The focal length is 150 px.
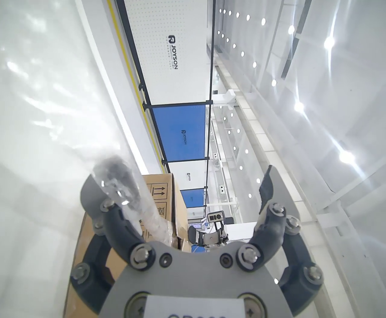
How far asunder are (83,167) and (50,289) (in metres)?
0.183

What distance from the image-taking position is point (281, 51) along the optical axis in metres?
5.219

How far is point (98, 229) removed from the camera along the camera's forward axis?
7.5 centimetres

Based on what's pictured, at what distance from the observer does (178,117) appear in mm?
2596

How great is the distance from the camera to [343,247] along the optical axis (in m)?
3.682

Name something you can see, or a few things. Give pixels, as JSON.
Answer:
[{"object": "clear tape strip", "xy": [147, 213]}]

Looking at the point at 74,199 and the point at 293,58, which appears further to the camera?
the point at 293,58

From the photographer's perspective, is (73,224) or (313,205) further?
(313,205)

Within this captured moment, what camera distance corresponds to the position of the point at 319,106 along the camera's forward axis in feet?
14.204

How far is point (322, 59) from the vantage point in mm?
3918

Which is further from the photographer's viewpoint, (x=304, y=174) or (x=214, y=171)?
(x=214, y=171)

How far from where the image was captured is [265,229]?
0.232ft

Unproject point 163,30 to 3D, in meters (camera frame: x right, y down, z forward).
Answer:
(-0.404, -1.576, 1.686)

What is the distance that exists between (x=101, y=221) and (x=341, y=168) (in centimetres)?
571.8

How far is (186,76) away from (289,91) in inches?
200.26

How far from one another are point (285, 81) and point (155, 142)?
564.4cm

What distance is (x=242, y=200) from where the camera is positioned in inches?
259.01

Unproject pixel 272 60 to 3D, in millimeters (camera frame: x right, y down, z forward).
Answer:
(3151, -4136, 5784)
